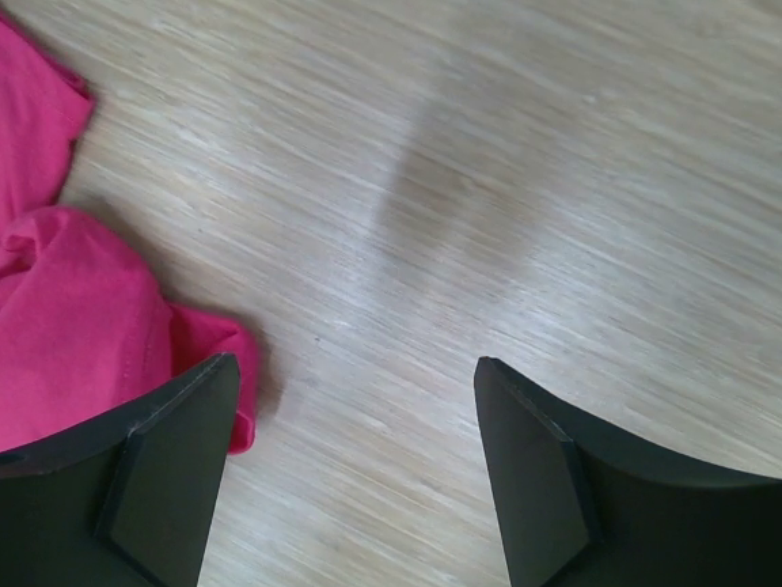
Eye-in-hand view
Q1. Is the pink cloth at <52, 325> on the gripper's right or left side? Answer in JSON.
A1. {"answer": "left"}

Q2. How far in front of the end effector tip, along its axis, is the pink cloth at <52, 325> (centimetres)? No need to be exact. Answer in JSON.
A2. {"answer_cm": 6}

